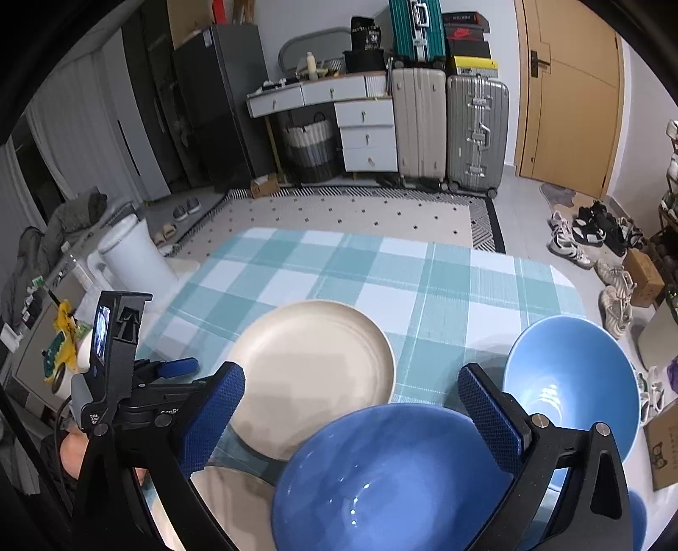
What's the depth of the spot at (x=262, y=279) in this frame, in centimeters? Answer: 43.2
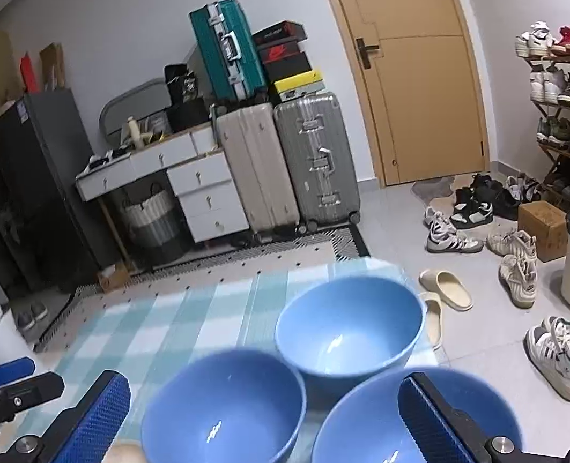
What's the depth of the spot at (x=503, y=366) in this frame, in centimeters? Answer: 83.2
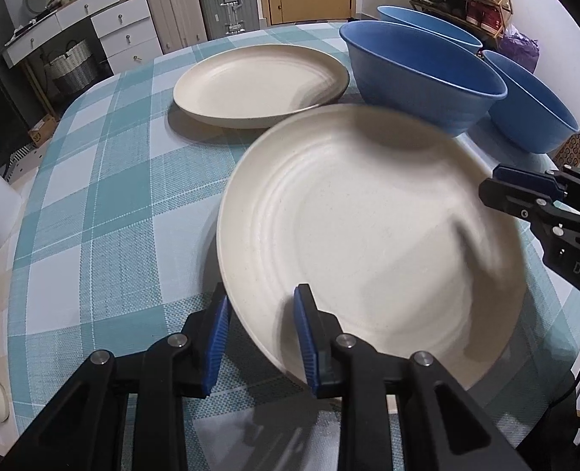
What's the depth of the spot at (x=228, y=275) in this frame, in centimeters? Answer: 11.9
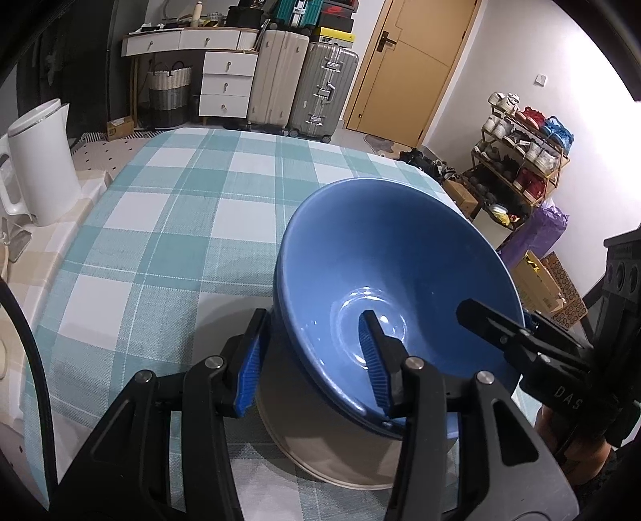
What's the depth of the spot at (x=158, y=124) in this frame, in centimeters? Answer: 159.7
